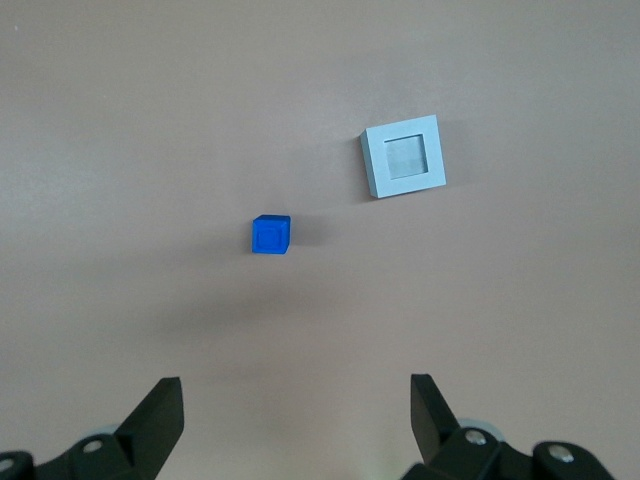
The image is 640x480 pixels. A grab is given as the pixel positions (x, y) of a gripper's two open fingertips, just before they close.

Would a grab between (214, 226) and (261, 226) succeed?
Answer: No

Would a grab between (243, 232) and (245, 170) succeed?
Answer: No

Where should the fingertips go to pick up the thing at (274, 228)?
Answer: [[248, 233], [295, 235]]

